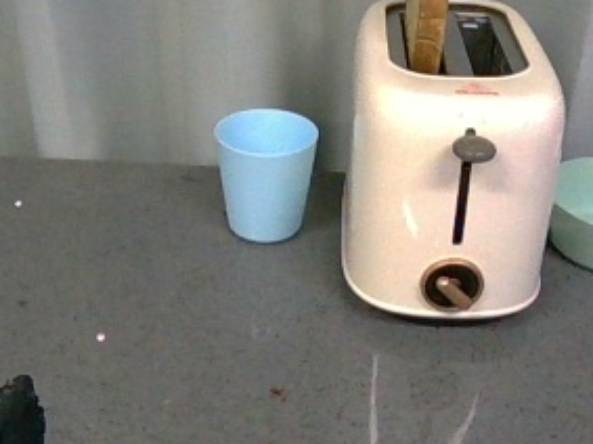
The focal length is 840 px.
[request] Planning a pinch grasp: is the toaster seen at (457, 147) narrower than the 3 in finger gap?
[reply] No.
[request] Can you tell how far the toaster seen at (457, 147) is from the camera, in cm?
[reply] 47.4
